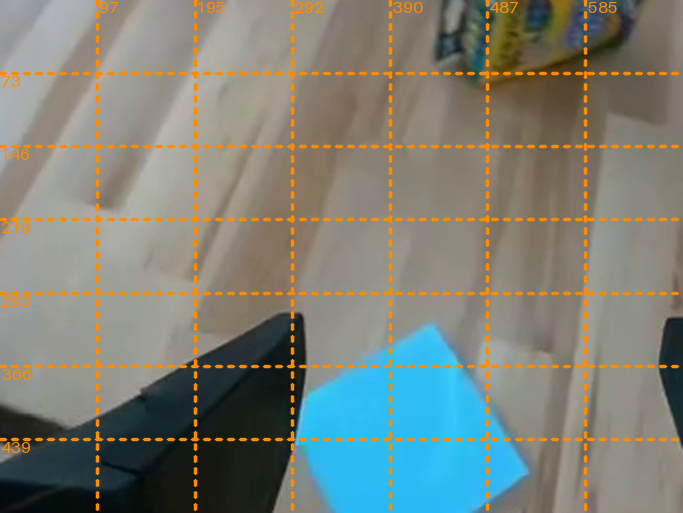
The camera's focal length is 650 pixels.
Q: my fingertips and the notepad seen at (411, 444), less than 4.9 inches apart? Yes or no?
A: No.
